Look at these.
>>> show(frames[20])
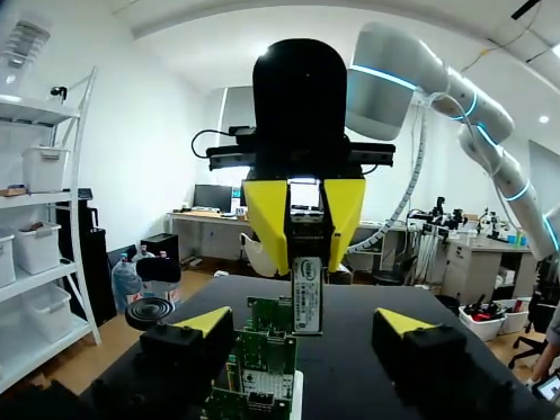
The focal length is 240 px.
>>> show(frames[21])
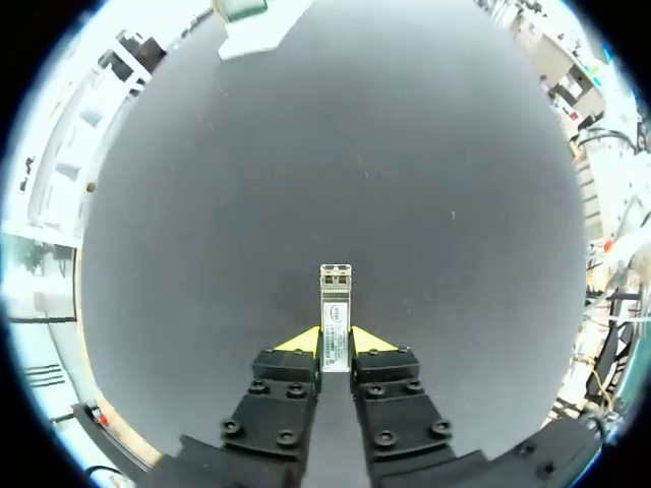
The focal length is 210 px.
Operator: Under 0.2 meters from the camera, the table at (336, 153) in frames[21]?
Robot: yes
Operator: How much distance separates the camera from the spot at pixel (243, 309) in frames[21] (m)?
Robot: 0.12 meters
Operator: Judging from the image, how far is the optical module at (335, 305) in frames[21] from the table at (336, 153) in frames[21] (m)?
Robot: 0.09 meters
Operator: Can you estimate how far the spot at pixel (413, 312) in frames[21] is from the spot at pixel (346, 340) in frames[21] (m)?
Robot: 0.04 meters
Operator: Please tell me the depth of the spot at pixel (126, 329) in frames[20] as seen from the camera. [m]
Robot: 1.34 meters
